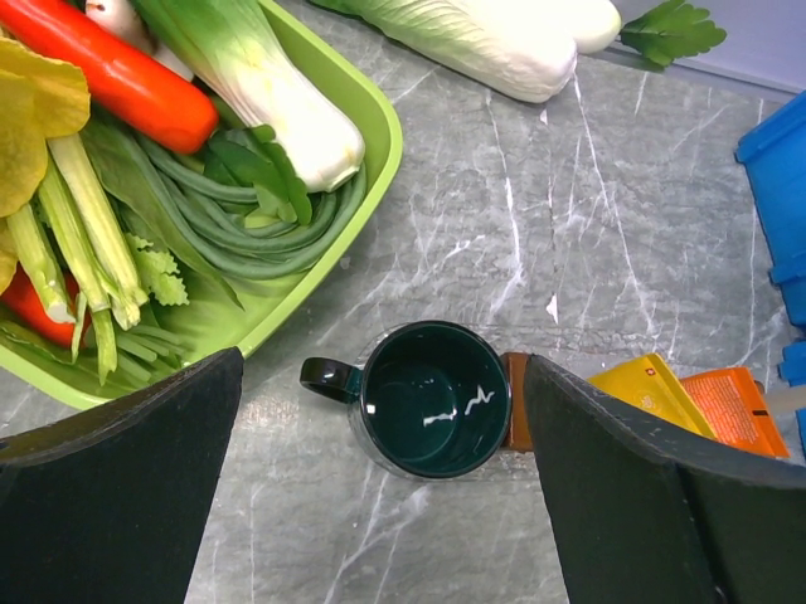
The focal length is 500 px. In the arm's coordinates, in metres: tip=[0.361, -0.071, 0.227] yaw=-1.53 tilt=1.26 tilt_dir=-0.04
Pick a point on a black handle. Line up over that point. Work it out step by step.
Black handle: pixel (329, 378)
Going straight down, the gripper lands at: (321, 436)
Gap right in the picture ≈ -0.004 m
Gap up in the picture ≈ 0.025 m
Picture right, in the arm's axes = (cos(yaw), sin(yaw)) = (cos(-1.53), sin(-1.53)) = (0.041, -0.999)
Picture up, in the arm's axes = (-sin(yaw), cos(yaw)) = (0.999, 0.041)
Move = gap right * picture right + gap up * picture up = -0.004 * (0.041, -0.999) + 0.025 * (0.999, 0.041) = (0.025, 0.005) m
Goal = tip + move = (0.361, -0.071) + (0.025, 0.005) = (0.386, -0.066) m
Length of the move = sqrt(0.025^2 + 0.005^2) = 0.025 m
Lined up to begin with (within 0.02 m)? 0.025 >= 0.02, so no
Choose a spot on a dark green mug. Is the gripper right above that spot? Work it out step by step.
Dark green mug: pixel (430, 399)
Going straight down, the gripper lands at: (321, 436)
Gap right in the picture ≈ 0.074 m
Gap up in the picture ≈ 0.027 m
Picture right, in the arm's axes = (cos(yaw), sin(yaw)) = (cos(-1.53), sin(-1.53)) = (0.041, -0.999)
Picture up, in the arm's axes = (-sin(yaw), cos(yaw)) = (0.999, 0.041)
Move = gap right * picture right + gap up * picture up = 0.074 * (0.041, -0.999) + 0.027 * (0.999, 0.041) = (0.030, -0.073) m
Goal = tip + move = (0.361, -0.071) + (0.030, -0.073) = (0.391, -0.144) m
Length of the move = sqrt(0.030^2 + (-0.073)^2) = 0.079 m
Lined up (within 0.02 m)? 0.079 >= 0.02, so no
